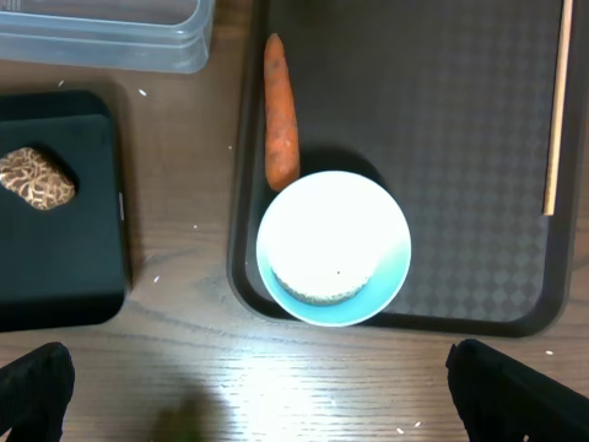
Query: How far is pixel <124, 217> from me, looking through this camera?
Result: 34.2 centimetres
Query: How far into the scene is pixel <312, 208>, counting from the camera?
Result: 33.6 centimetres
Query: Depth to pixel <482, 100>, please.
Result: 37.5 centimetres
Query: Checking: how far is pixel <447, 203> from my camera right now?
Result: 37.1 centimetres
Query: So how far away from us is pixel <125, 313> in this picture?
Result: 34.2 centimetres
